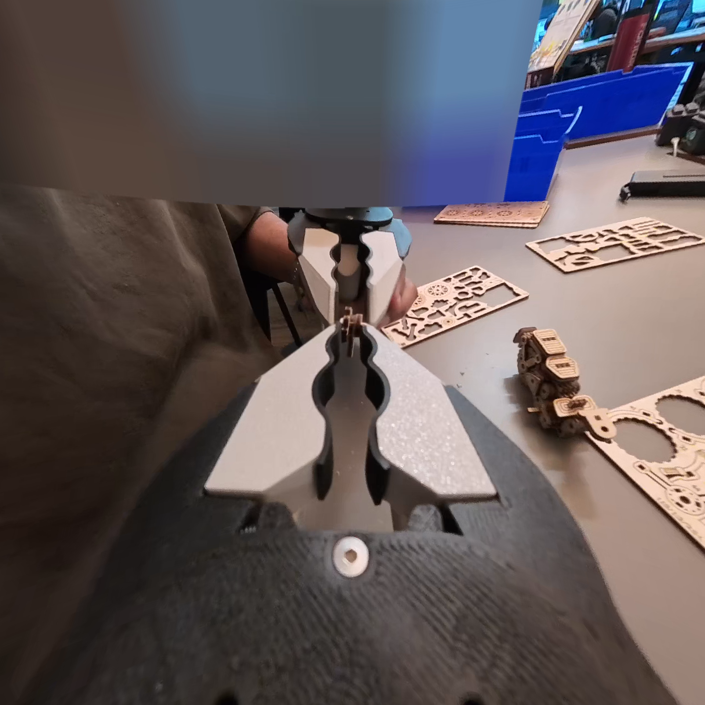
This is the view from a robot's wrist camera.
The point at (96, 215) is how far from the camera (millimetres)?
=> Maybe 176 mm.
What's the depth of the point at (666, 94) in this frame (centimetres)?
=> Looks like 67.0 cm.
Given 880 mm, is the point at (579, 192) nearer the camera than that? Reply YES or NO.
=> YES
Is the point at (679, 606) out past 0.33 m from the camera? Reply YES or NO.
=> NO
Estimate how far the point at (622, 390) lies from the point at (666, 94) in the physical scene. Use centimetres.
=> roughly 91.0 cm
